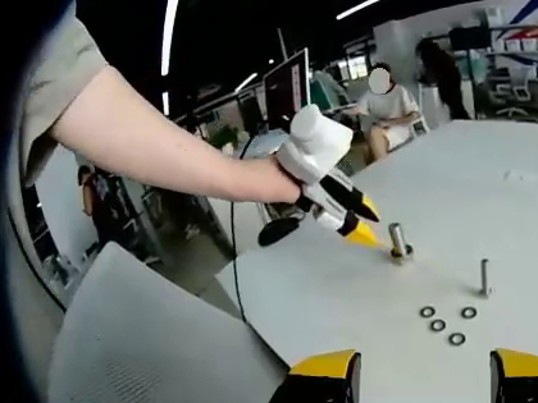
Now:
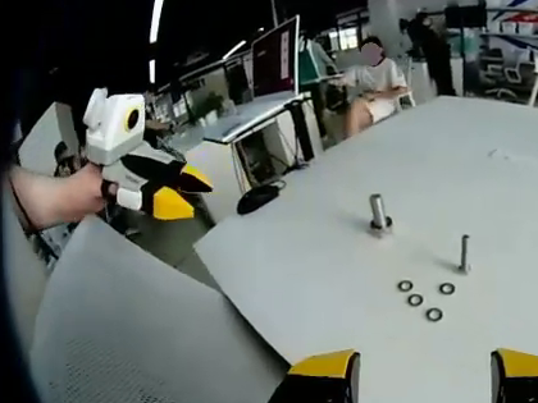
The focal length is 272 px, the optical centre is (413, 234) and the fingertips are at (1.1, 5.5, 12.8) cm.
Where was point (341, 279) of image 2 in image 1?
[364, 307]
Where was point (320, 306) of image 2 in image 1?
[344, 334]
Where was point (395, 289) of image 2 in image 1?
[417, 316]
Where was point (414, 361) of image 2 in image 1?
[437, 385]
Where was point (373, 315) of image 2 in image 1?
[396, 342]
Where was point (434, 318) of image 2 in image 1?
[457, 342]
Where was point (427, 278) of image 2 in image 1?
[448, 303]
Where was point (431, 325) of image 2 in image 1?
[453, 350]
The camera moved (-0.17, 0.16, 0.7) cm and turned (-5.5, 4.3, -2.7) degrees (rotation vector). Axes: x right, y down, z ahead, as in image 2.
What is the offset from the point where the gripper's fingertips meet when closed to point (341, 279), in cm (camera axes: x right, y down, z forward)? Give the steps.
Same point in image 1: (364, 307)
Lens distortion: small
Corrected for the turn = (364, 307) rotated by (5.5, -4.3, 2.7) degrees = (341, 278)
Disparity in y = 278 - 279 = -1 px, too small to triangulate
Depth by eye ~ 35.4 cm
Right of the camera ~ -9.7 cm
Down from the camera ~ 6.1 cm
From the fingertips = (right, down, depth) - fingertips = (-9.7, 6.1, 35.4) - (1.1, 5.5, 12.8) = (-10.8, 0.6, 22.6) cm
Between the fingers? no
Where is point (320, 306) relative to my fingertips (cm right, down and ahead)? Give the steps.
Same point in image 1: (344, 334)
Lens distortion: small
Corrected for the turn = (344, 334) rotated by (5.5, -4.3, 2.7) degrees = (320, 303)
Disparity in y = 303 - 306 = -3 px, too small to triangulate
Depth by eye ~ 32.2 cm
Right of the camera ~ -11.7 cm
Down from the camera ~ 9.1 cm
From the fingertips = (right, down, depth) - fingertips = (-11.7, 9.1, 32.2) - (1.1, 5.5, 12.8) = (-12.8, 3.6, 19.4) cm
Between the fingers? no
